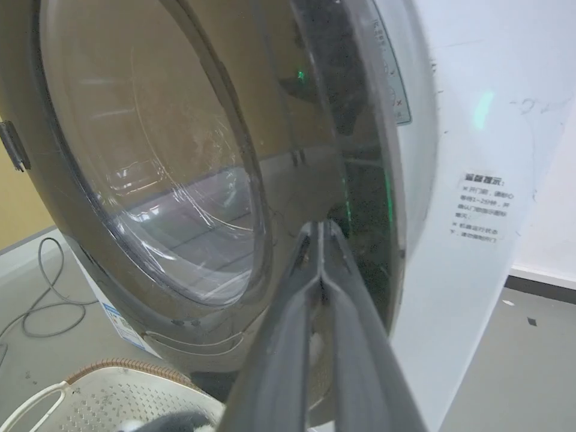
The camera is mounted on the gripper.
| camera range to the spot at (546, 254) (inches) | 25.4 |
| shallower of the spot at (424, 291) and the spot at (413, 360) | spot at (424, 291) |
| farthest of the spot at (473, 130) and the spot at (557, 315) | spot at (557, 315) |
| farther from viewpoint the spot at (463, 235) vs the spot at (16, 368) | spot at (16, 368) |
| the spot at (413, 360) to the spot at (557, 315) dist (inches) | 24.6 |
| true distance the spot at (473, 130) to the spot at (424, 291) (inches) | 5.4 |
